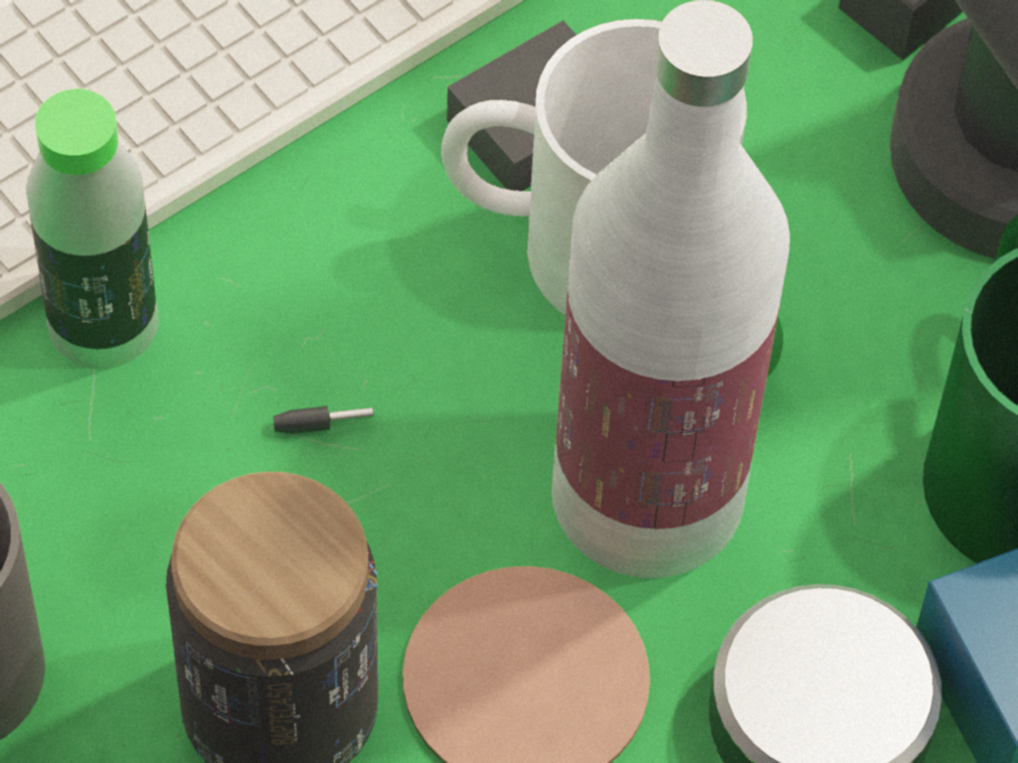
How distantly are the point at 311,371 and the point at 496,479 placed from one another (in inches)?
3.50

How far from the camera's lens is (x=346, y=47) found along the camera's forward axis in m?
1.470

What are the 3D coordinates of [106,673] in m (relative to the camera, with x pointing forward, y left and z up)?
(1.338, 0.153, -0.111)

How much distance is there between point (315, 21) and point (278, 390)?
0.564ft

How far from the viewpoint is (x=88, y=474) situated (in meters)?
1.382

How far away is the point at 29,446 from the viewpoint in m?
1.388

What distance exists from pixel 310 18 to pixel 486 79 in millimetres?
83

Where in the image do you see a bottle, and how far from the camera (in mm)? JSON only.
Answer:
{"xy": [670, 317], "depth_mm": 1203}

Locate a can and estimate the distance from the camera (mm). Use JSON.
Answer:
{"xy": [823, 682], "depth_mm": 1305}

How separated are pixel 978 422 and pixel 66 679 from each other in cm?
35.8

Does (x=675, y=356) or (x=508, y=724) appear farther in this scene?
(x=508, y=724)

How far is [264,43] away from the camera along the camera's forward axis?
1.470 meters

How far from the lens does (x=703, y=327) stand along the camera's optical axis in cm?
120.7

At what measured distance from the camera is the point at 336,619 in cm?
121.6

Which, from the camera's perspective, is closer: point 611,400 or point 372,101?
point 611,400

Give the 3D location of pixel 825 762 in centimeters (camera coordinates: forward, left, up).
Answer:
(128.9, -11.6, -14.0)

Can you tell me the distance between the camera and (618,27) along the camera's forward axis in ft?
4.500

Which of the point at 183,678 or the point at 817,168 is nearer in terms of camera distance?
the point at 183,678

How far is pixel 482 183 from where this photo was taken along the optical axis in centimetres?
141.6
